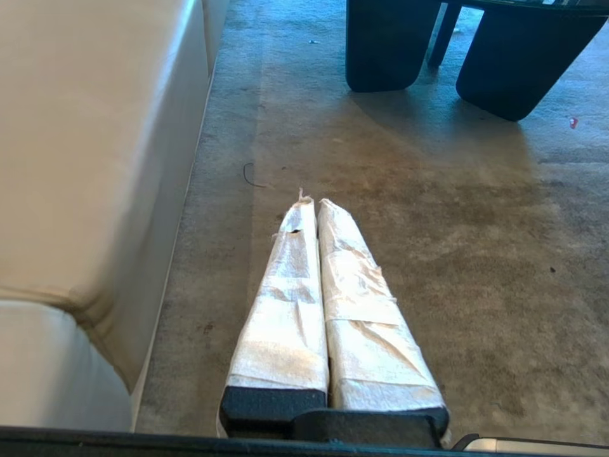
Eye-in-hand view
the surface at [472, 191] distance from lens - 43.5 inches
the surface at [541, 106] or the surface at [592, 190] in front - The surface at [592, 190]
estimated 3D distance, the surface at [287, 149] to the surface at [472, 191] - 20.0 inches
closer to camera (the surface at [608, 119] vs the surface at [390, 249]) - The surface at [390, 249]
